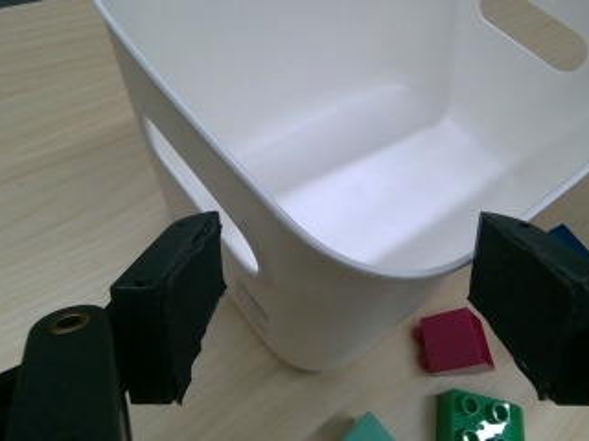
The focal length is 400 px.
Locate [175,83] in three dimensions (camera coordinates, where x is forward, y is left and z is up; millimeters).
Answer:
(236, 69, 80)

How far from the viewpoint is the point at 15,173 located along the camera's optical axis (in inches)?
10.85

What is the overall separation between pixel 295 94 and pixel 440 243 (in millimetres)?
151

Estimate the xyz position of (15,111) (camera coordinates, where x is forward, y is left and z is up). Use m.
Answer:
(0.305, 0.206, 0.081)

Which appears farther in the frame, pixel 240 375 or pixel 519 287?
pixel 240 375

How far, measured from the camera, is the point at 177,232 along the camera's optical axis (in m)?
0.092

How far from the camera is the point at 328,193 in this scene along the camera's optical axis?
11.30 inches

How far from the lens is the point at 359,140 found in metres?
0.316

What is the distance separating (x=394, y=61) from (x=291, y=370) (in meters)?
0.249

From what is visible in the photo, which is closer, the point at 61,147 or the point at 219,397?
the point at 219,397

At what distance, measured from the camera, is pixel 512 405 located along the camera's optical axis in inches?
8.16

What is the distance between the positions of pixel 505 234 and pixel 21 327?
245mm

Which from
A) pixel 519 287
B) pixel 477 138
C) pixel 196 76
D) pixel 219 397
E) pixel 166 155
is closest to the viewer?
pixel 519 287

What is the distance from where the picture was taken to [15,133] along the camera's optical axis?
294mm

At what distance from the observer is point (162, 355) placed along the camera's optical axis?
0.238ft

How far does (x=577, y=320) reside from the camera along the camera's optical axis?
0.065m

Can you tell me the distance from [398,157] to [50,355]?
0.287 m
